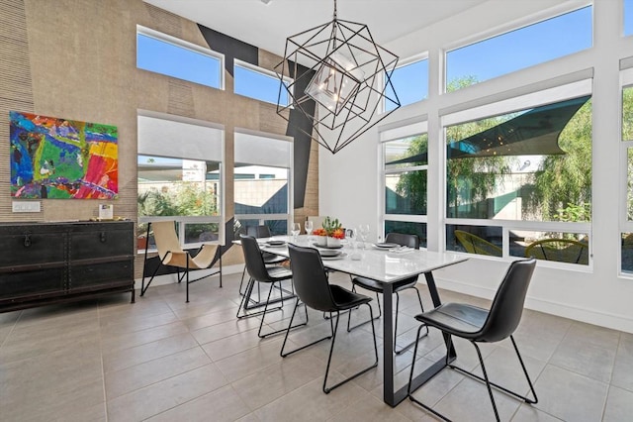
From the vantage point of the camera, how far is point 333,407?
1.78 meters

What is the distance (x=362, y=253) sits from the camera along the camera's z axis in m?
2.68

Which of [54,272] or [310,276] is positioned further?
[54,272]

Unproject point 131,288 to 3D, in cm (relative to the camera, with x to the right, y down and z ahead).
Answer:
(-226, 95, 357)

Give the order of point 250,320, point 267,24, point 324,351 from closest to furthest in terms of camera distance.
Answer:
point 324,351 → point 250,320 → point 267,24

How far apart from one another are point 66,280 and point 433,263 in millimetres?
3741

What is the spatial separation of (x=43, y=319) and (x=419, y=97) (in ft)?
18.5

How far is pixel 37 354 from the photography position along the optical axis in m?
2.37

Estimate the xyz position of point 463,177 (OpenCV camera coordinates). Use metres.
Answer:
(2.14, -0.48, 4.28)

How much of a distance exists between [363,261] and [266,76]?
4.59 meters

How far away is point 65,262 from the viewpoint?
3.18m

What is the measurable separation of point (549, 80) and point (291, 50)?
4042 millimetres

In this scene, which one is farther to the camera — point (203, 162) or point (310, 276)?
point (203, 162)

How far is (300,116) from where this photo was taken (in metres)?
6.03

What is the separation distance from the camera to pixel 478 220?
13.4ft

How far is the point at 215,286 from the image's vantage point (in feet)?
14.2

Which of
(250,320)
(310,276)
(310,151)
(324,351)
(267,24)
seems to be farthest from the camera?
(310,151)

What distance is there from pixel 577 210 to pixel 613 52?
1.62 meters

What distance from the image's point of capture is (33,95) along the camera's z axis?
342 cm

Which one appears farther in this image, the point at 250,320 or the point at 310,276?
the point at 250,320

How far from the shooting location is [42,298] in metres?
3.05

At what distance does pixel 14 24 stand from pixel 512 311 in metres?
5.52

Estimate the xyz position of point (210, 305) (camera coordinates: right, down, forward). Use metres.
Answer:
(-1.28, 1.13, 3.52)
